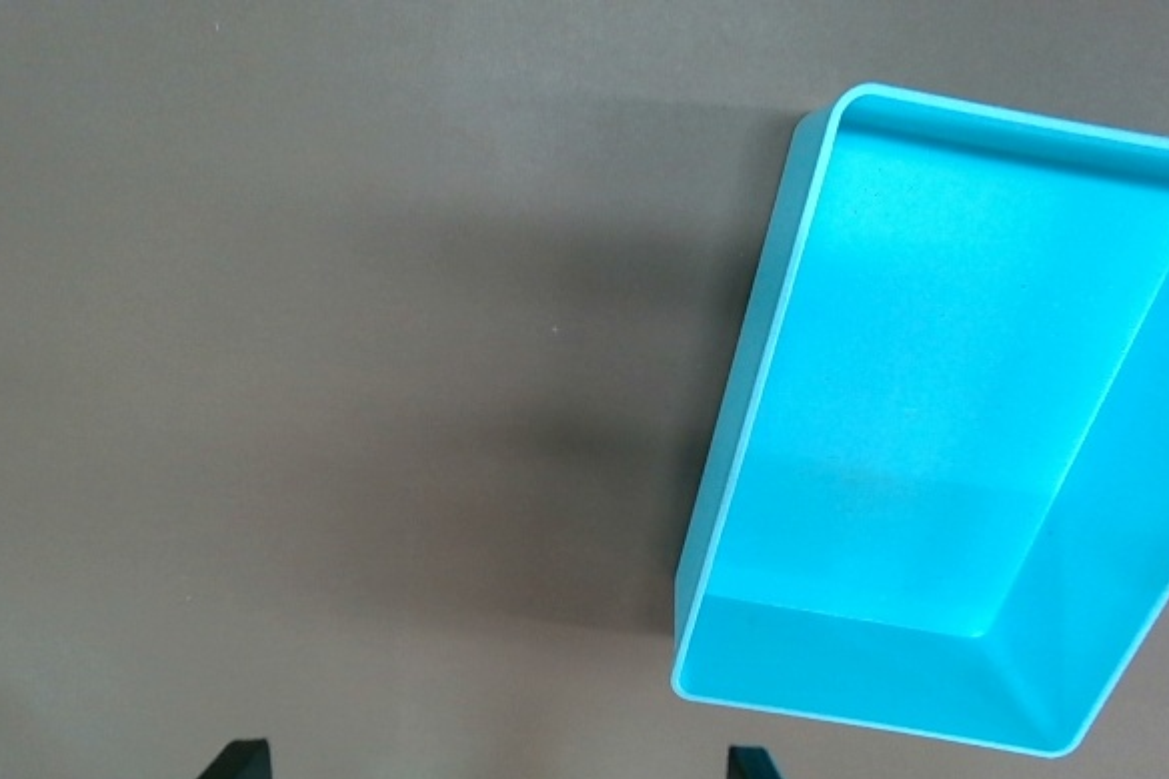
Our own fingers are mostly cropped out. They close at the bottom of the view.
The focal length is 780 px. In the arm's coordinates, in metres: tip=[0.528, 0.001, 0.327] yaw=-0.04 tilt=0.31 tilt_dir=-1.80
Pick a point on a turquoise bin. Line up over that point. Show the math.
Turquoise bin: pixel (941, 531)
Going straight down, the gripper lands at: (565, 361)
Offset right in the picture: about 0.243 m
Offset up in the picture: about -0.112 m
Picture right, in the arm's axes = (cos(yaw), sin(yaw)) = (cos(-0.04), sin(-0.04)) = (0.999, -0.040)
Picture up, in the arm's axes = (-sin(yaw), cos(yaw)) = (0.040, 0.999)
Move = offset right * picture right + offset up * picture up = 0.243 * (0.999, -0.040) + (-0.112) * (0.040, 0.999) = (0.238, -0.122) m
Goal = tip + move = (0.528, 0.001) + (0.238, -0.122) = (0.766, -0.121) m
Length of the move = sqrt(0.238^2 + (-0.122)^2) = 0.267 m
Lined up already (within 0.02 m)? 0.267 >= 0.02, so no
